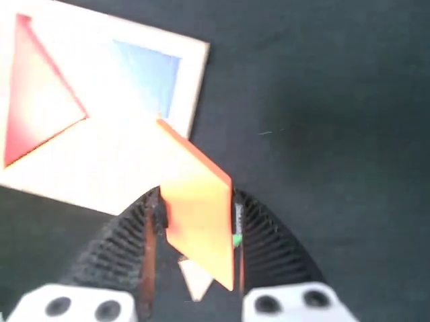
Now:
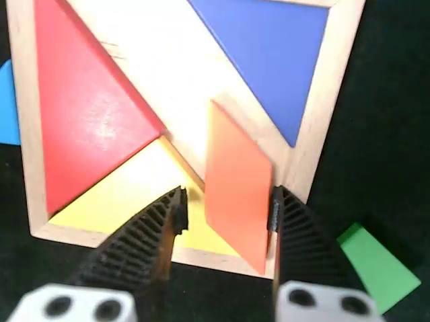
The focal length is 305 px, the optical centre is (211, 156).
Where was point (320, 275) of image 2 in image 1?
on the gripper
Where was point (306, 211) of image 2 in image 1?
on the gripper
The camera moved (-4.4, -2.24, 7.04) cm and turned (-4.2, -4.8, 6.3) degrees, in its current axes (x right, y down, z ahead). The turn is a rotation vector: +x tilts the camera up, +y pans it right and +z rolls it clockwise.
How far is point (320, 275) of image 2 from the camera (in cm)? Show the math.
Same point in image 1: it moves with the camera, so can't triangulate
Depth ~ 8.3 cm
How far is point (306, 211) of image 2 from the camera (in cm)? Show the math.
Same point in image 1: it moves with the camera, so can't triangulate
Depth ~ 10.7 cm
